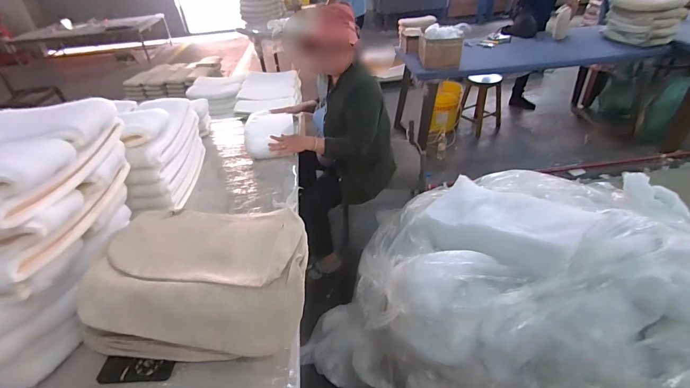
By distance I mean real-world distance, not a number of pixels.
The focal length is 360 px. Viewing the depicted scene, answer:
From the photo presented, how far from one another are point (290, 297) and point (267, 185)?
2.297 ft

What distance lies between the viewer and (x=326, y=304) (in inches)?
74.49

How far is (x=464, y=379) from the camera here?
3.581 feet

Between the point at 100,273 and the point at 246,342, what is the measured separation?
352mm

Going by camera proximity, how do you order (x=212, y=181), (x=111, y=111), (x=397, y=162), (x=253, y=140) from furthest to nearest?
(x=397, y=162) > (x=253, y=140) > (x=212, y=181) > (x=111, y=111)

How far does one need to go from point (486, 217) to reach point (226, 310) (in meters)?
1.015

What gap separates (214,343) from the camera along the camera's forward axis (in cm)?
75.2

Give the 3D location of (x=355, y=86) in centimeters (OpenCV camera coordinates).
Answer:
(4.9, -48.6, 163.7)

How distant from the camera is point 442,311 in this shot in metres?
1.095

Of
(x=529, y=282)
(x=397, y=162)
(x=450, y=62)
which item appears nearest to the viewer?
(x=529, y=282)

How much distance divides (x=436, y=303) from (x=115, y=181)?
0.988 metres

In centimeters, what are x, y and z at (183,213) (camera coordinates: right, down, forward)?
(-44.0, 5.3, 98.6)

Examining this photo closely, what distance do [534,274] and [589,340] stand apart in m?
0.222

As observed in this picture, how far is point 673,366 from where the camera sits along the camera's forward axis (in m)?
0.975

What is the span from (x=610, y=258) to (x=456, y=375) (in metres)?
0.556

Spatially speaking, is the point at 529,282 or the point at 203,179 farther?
the point at 203,179

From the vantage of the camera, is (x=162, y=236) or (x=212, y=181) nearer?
(x=162, y=236)

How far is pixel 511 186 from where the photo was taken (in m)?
1.655

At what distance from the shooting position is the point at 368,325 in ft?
3.774

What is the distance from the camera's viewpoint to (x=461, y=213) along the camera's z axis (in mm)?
1434

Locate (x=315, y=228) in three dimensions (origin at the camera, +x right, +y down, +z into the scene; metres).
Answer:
(-0.156, 0.184, 1.914)

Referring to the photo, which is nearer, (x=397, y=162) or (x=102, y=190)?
(x=102, y=190)

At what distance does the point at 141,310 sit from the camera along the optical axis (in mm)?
740
